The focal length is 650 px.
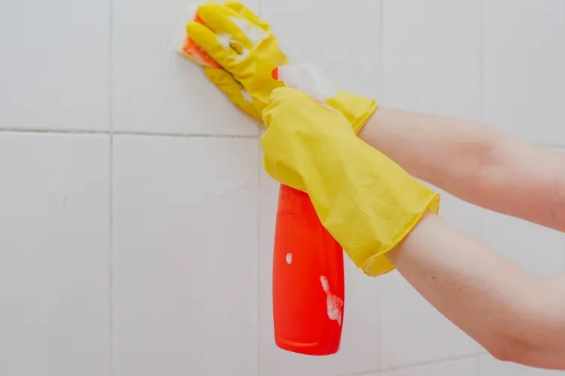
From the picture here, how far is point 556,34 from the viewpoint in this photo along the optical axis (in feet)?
4.06

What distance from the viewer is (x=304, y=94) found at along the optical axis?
76 cm

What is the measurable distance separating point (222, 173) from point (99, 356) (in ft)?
0.96

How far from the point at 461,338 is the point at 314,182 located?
1.90ft

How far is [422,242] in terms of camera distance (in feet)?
2.03

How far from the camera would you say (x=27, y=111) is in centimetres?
79

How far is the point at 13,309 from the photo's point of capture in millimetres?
784

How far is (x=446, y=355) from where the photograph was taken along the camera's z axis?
111 cm

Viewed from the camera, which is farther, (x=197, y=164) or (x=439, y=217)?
(x=197, y=164)

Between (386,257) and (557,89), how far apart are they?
773 mm

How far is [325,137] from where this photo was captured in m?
0.69

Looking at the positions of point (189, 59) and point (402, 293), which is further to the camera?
point (402, 293)

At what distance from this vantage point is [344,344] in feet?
3.28

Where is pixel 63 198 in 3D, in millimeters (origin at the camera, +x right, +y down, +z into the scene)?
(-273, 13, 810)

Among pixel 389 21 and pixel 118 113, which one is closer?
pixel 118 113

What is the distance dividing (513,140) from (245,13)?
398 millimetres

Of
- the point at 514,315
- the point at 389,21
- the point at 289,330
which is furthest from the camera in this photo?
the point at 389,21

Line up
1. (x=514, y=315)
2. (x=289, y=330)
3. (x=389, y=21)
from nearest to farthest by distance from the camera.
1. (x=514, y=315)
2. (x=289, y=330)
3. (x=389, y=21)

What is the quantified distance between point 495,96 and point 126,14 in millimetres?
667

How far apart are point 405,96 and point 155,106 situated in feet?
1.38

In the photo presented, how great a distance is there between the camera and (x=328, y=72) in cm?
98

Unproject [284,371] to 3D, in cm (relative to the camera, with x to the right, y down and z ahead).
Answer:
(0, 27, 95)

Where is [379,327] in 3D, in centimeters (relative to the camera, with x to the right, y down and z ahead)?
(15, 22, 103)
